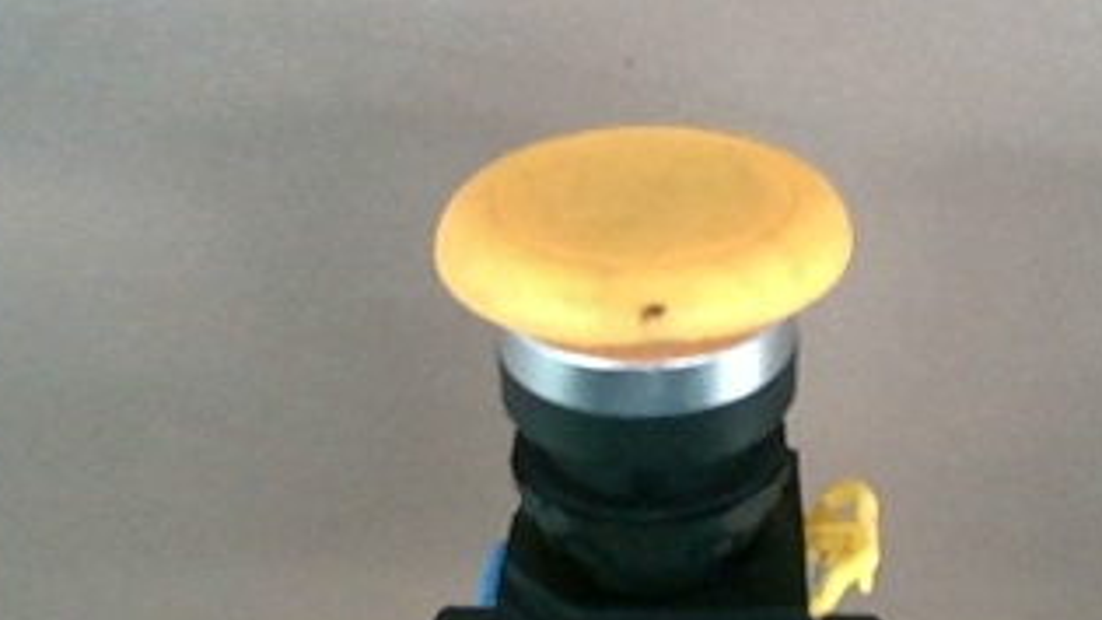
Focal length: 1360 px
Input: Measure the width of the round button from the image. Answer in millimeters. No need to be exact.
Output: 37 mm
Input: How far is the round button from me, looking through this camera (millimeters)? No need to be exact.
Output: 119 mm
